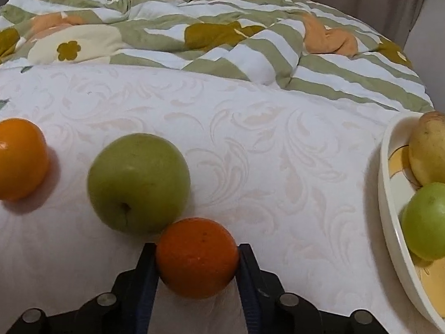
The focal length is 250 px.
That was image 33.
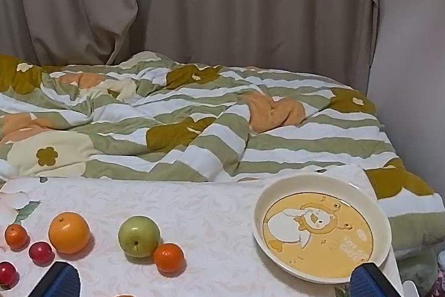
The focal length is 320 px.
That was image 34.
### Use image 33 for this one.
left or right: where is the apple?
Left.

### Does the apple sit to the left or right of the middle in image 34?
Left.

